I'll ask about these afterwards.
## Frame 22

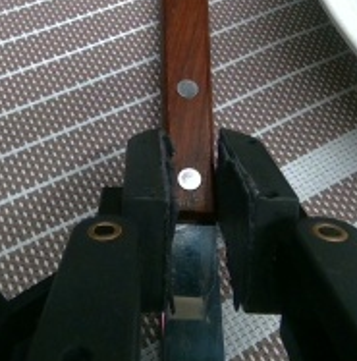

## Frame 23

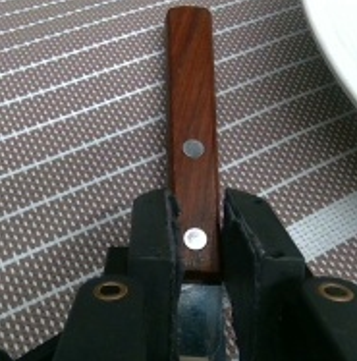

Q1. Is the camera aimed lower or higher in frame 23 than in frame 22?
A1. higher

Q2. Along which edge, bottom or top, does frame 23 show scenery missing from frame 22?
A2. top

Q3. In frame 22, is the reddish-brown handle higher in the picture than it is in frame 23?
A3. yes

